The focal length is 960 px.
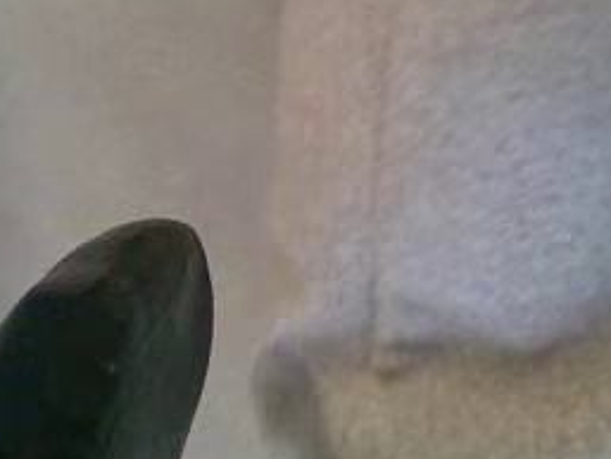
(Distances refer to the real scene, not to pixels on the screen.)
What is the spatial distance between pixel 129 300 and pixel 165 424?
1.2 cm

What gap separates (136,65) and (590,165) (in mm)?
266

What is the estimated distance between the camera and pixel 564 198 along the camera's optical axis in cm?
9.6

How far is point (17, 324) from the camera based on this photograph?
7.7cm

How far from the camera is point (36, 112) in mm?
357

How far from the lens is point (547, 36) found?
0.289 ft

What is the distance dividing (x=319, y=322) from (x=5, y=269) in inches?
11.54

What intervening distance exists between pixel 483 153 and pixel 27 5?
29.3 cm

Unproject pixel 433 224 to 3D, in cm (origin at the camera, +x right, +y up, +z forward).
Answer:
(1.3, 0.1, 10.0)

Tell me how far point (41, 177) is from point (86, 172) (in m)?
0.021

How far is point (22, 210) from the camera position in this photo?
36.6 centimetres

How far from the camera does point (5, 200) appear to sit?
37.1 cm

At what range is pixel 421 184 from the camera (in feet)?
0.321

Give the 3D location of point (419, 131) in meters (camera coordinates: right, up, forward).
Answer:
(0.011, 0.010, 0.095)

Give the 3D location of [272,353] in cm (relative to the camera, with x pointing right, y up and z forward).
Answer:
(-0.4, -1.4, 11.3)

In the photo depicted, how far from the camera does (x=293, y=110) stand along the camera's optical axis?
102 millimetres

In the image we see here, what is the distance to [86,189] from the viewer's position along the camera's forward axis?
352 mm
